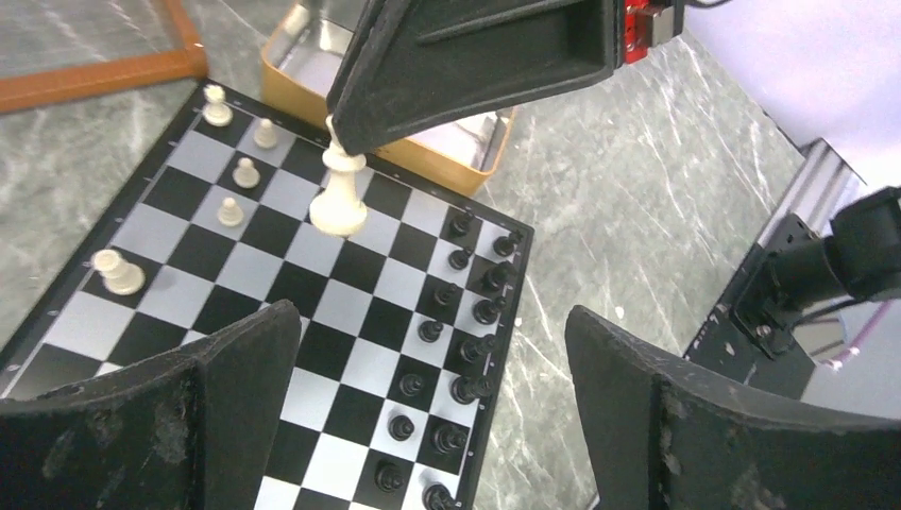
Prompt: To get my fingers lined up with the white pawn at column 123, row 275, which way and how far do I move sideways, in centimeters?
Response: left: 18.3

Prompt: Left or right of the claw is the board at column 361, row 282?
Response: left

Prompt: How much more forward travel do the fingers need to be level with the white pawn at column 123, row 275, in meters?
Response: 0.075

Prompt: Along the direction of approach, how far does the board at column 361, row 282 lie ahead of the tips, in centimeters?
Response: 11.0

